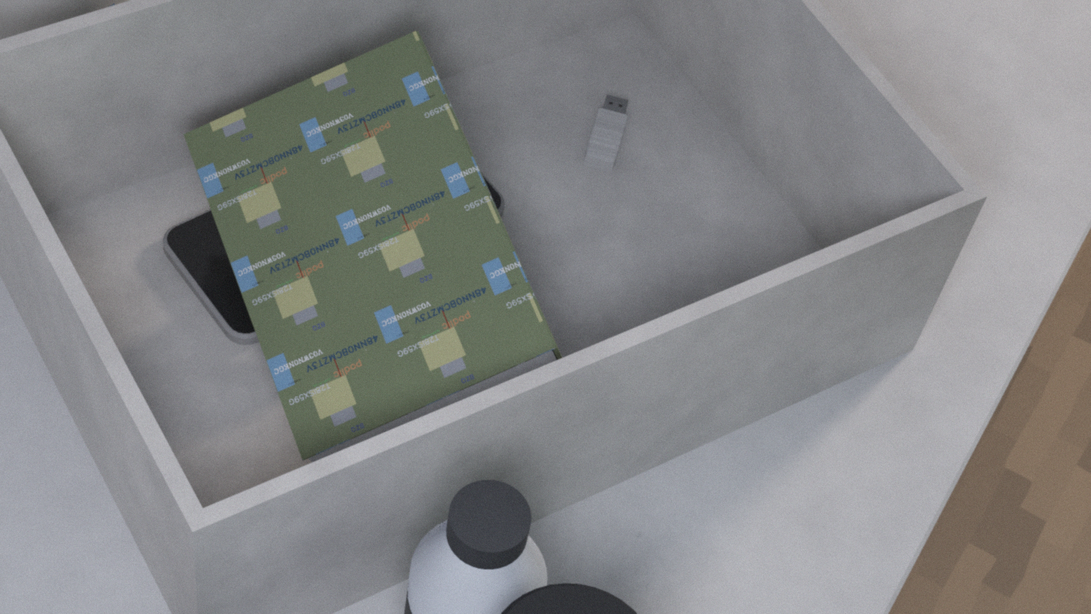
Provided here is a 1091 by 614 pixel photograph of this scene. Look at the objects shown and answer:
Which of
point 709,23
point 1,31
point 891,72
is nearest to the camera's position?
point 1,31

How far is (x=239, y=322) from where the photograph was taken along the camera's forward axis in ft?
2.89

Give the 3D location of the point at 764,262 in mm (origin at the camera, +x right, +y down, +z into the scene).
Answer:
(111, -22, 951)

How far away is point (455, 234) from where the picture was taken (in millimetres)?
821

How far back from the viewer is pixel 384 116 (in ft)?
2.79

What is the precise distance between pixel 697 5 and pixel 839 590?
319 mm

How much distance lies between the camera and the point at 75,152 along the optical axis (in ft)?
2.93

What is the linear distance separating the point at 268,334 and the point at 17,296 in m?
0.13

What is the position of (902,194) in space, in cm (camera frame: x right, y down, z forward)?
(16.7, -5.3, 88.0)

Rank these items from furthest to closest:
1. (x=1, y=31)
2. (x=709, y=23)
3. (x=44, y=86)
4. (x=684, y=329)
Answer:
(x=709, y=23)
(x=1, y=31)
(x=44, y=86)
(x=684, y=329)

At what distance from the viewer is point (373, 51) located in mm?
862

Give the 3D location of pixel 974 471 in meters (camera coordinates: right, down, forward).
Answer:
(0.425, 0.163, 1.870)

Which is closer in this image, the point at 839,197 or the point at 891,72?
the point at 839,197

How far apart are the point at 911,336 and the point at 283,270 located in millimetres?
308

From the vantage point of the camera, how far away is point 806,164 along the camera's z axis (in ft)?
3.10

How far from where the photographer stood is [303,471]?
2.340ft

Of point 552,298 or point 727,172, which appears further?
point 727,172

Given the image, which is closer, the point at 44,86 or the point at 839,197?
the point at 44,86

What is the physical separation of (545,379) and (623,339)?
3.9 centimetres

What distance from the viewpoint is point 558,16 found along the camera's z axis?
101.0 centimetres

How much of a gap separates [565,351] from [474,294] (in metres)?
0.11

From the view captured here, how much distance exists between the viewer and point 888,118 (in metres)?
0.87

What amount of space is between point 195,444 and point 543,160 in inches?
9.54
